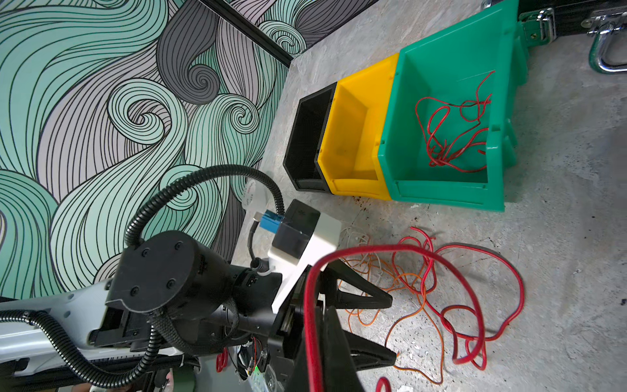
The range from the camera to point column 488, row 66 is 10.2 in.
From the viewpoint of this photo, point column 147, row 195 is 24.9 in away.
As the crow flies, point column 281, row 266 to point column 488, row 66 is 12.3 in.
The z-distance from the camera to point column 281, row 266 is 7.6 in.
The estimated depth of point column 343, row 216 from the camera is 15.8 in.
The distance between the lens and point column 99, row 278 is 23.1 in.
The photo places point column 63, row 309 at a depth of 8.5 in.
